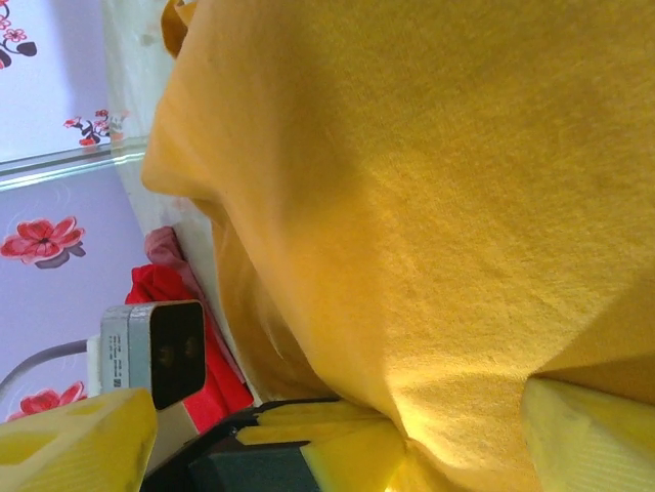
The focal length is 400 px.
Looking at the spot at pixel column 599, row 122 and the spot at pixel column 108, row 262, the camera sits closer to the spot at pixel column 599, row 122.
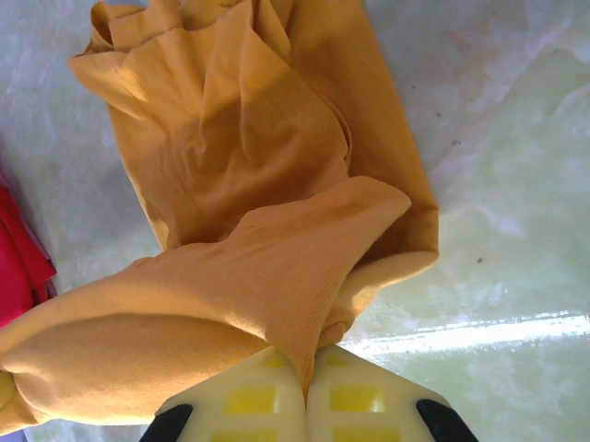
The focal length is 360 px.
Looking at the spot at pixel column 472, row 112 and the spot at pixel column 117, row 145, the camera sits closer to the spot at pixel column 472, row 112.
